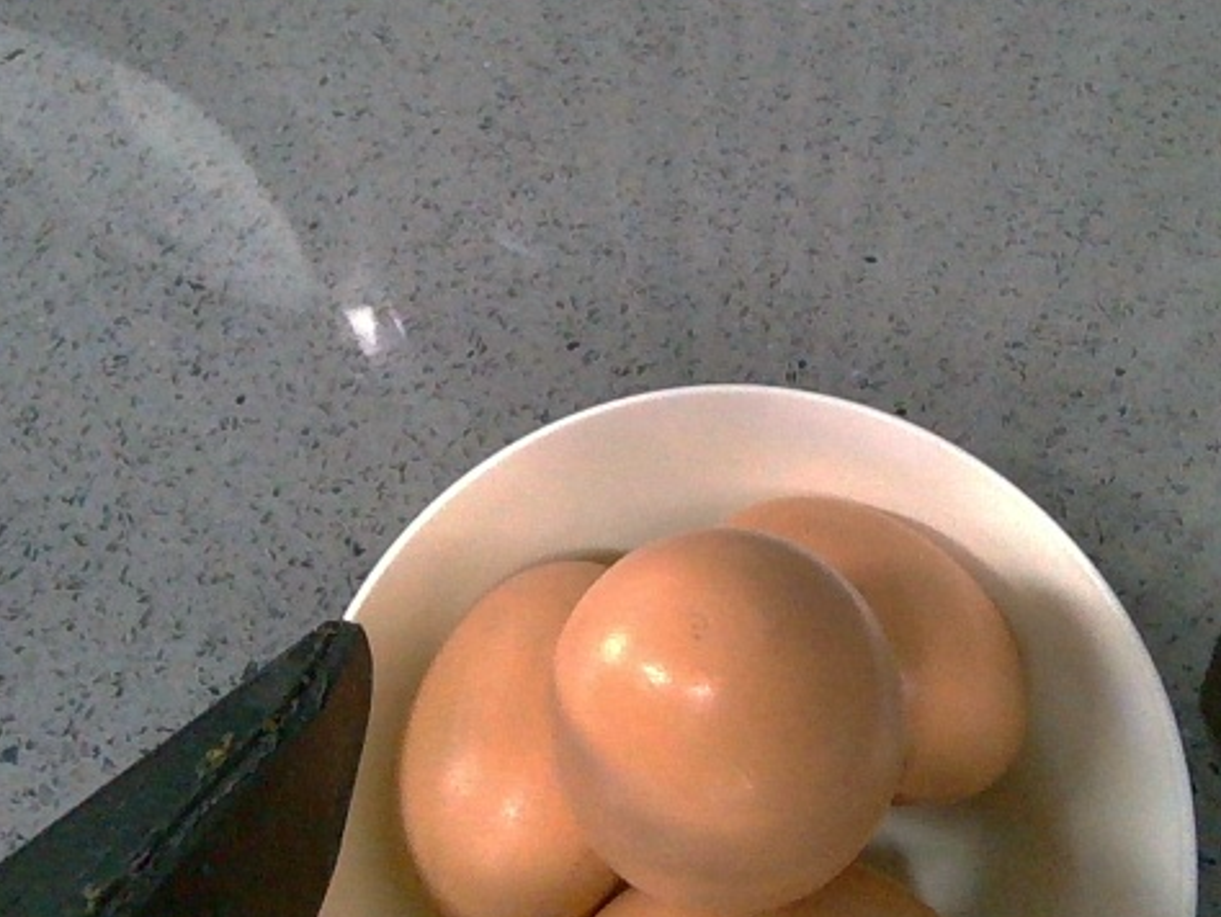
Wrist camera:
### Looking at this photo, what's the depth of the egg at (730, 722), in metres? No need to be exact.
0.10

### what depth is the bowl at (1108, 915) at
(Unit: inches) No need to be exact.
5

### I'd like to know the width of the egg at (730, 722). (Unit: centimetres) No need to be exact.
4

